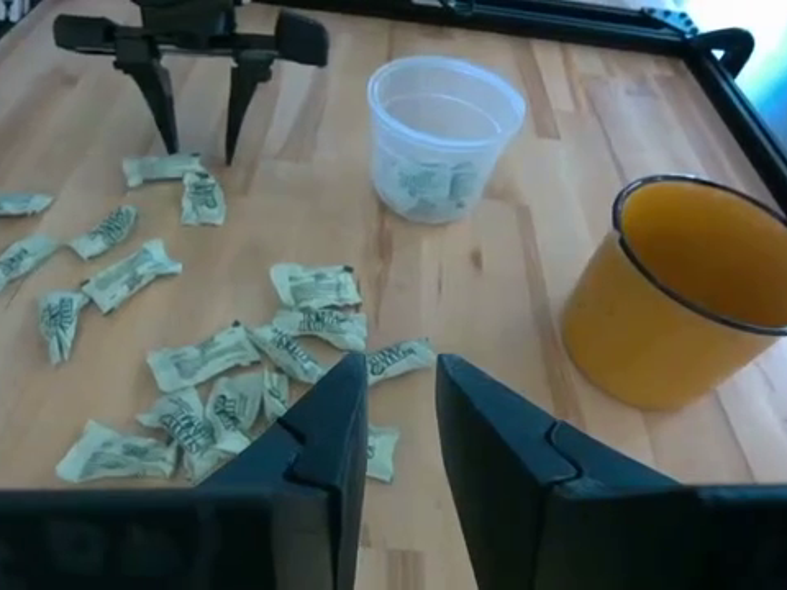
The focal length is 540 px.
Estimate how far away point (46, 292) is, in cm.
32.7
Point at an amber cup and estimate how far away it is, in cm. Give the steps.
Location: (705, 281)
Opposite edges: (651, 408), (749, 199)
Apparent size = sqrt((749 - 651)**2 + (408 - 199)**2) = 231 px
Actual size ~ 13.2 cm
Distance from the camera = focal length * actual size / apparent size = 540 * 13.2 / 231 = 30.9 cm
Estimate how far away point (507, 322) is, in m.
0.350
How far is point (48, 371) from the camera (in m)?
0.295
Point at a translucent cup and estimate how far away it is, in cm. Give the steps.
Location: (448, 107)
Opposite edges: (446, 58), (446, 222)
Apparent size = 222 - 58 = 164 px
Actual size ~ 11.9 cm
Distance from the camera = focal length * actual size / apparent size = 540 * 11.9 / 164 = 39.2 cm
